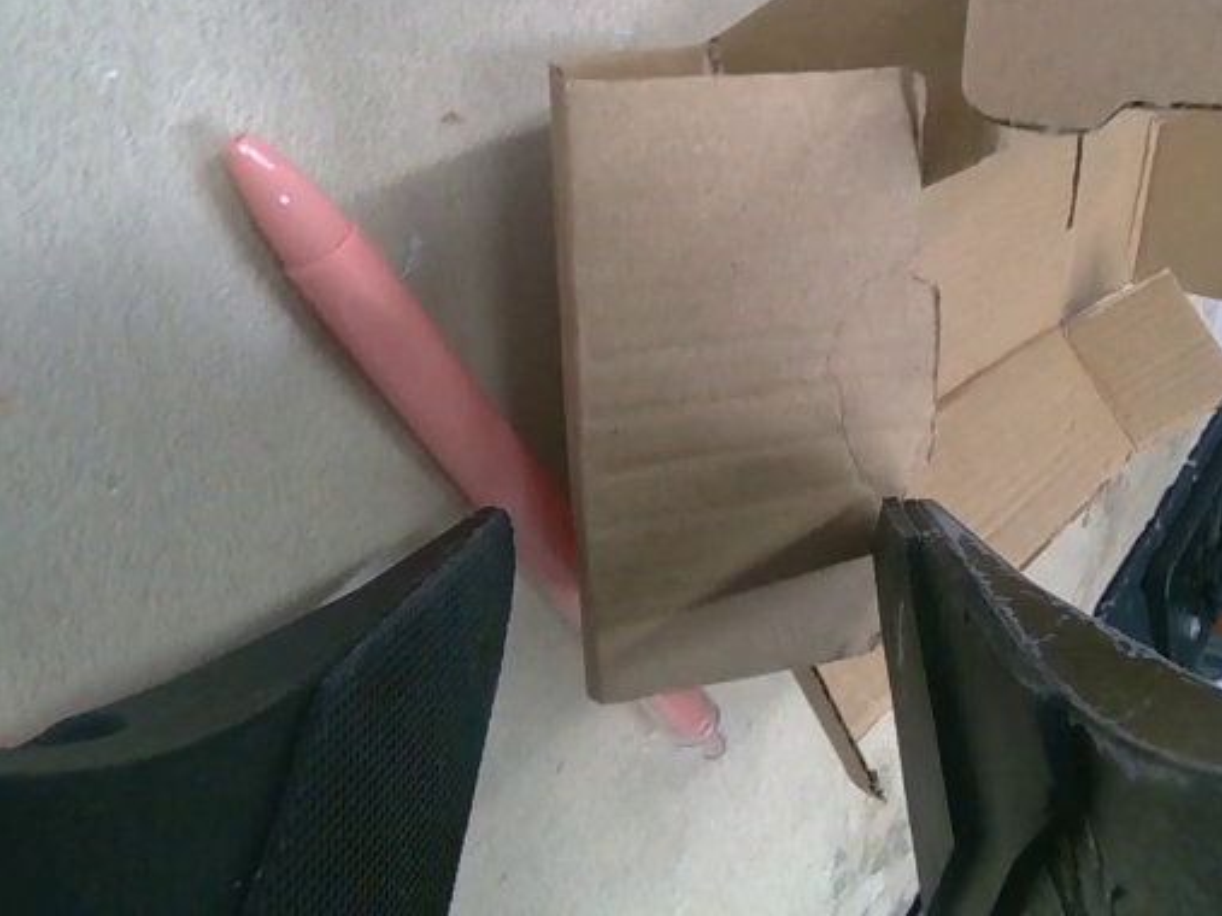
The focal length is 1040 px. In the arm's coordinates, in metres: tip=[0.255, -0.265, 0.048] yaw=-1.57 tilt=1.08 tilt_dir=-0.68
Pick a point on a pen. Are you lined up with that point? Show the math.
Pen: pixel (333, 263)
Spot straight below the gripper: (712, 513)
Gap right in the picture ≈ -0.040 m
Gap up in the picture ≈ 0.036 m
Picture right, in the arm's axes = (cos(yaw), sin(yaw)) = (cos(-1.57), sin(-1.57)) = (0.001, -1.000)
Picture up, in the arm's axes = (-sin(yaw), cos(yaw)) = (1.000, 0.001)
Move = gap right · picture right + gap up · picture up = -0.040 · (0.001, -1.000) + 0.036 · (1.000, 0.001) = (0.036, 0.040) m
Goal = tip + move = (0.255, -0.265) + (0.036, 0.040) = (0.291, -0.225) m
Distance to move = √(0.036² + 0.040²) = 0.054 m
Lined up (within 0.02 m)? 0.054 ≥ 0.02, so no
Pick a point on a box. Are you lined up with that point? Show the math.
Box: pixel (909, 191)
Spot straight below the gripper: (712, 513)
Gap right in the picture ≈ 0.014 m
Gap up in the picture ≈ 0.046 m
Picture right, in the arm's axes = (cos(yaw), sin(yaw)) = (cos(-1.57), sin(-1.57)) = (0.001, -1.000)
Picture up, in the arm's axes = (-sin(yaw), cos(yaw)) = (1.000, 0.001)
Move = gap right · picture right + gap up · picture up = 0.014 · (0.001, -1.000) + 0.046 · (1.000, 0.001) = (0.046, -0.014) m
Goal = tip + move = (0.255, -0.265) + (0.046, -0.014) = (0.301, -0.279) m
Distance to move = √(0.046² + (-0.014)²) = 0.048 m
Lined up (within 0.02 m)? 0.048 ≥ 0.02, so no
